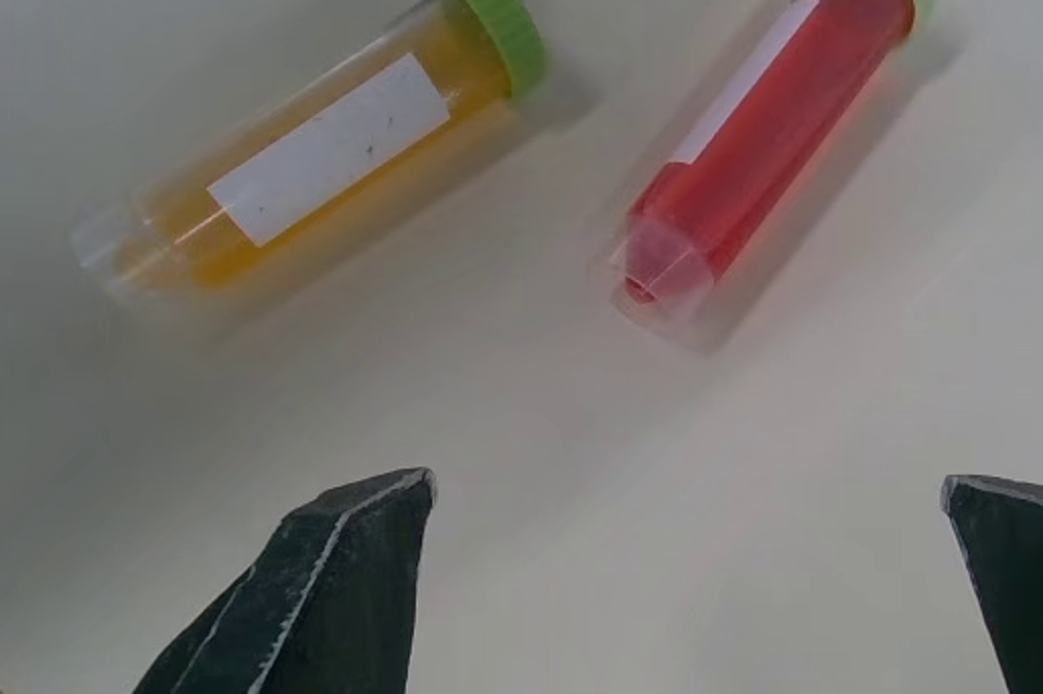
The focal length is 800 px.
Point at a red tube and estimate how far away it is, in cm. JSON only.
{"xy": [692, 222], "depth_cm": 19.6}
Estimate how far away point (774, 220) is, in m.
0.216
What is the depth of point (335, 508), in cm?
7.8
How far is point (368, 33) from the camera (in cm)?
22.1
